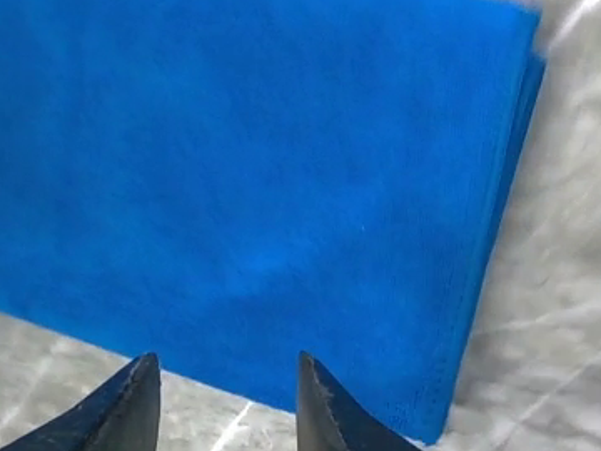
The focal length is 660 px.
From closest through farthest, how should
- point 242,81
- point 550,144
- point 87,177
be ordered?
point 550,144
point 242,81
point 87,177

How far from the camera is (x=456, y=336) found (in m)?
0.215

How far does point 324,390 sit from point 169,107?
0.155m

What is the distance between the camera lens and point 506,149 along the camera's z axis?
0.668 feet

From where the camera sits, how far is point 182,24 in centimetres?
24.0

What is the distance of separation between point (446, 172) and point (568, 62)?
4.8 centimetres

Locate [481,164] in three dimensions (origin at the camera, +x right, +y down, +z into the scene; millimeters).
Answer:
(56, -18, 211)

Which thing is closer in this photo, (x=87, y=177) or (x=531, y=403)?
(x=531, y=403)

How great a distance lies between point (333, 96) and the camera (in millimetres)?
225

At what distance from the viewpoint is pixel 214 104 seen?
0.780ft

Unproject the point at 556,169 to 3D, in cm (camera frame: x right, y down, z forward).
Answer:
(7.9, -1.7, 21.3)

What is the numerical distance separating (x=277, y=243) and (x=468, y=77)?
82 millimetres

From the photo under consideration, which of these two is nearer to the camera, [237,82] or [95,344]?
[237,82]

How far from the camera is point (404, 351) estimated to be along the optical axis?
223 mm

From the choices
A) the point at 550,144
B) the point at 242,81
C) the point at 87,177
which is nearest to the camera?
the point at 550,144

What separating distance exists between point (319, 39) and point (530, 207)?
0.088m

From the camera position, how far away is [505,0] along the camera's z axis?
0.668 feet

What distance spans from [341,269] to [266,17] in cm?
9.0

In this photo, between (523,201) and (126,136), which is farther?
(126,136)

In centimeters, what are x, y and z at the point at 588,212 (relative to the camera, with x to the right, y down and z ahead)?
(8.9, -0.3, 21.1)

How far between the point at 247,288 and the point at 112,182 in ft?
0.223

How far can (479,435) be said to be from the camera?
0.225 metres

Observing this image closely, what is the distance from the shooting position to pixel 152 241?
9.84 inches
